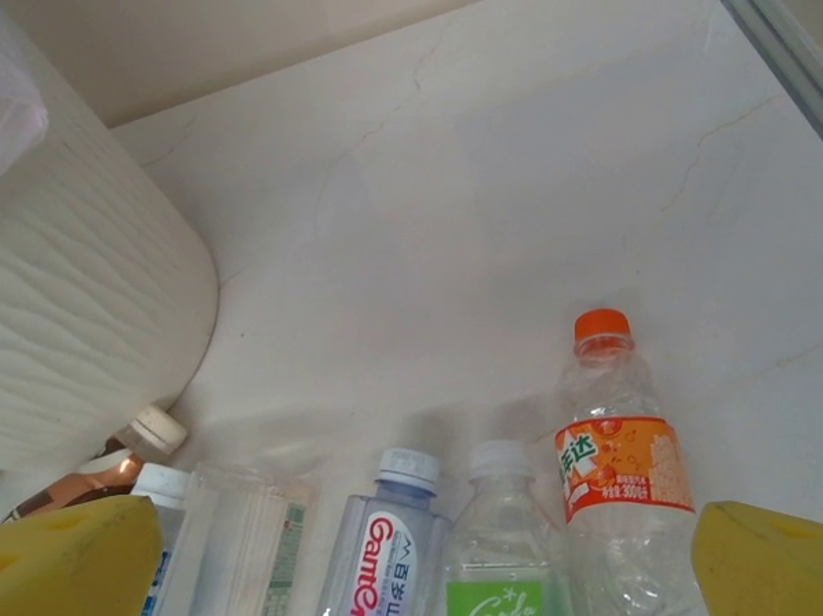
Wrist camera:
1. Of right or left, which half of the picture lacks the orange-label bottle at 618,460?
left
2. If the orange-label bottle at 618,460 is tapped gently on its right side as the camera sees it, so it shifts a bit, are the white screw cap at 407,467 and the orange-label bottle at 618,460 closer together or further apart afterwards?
closer together
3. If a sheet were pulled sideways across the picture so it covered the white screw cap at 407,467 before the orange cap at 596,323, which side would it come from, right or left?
left
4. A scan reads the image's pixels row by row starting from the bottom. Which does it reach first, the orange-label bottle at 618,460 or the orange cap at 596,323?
the orange-label bottle
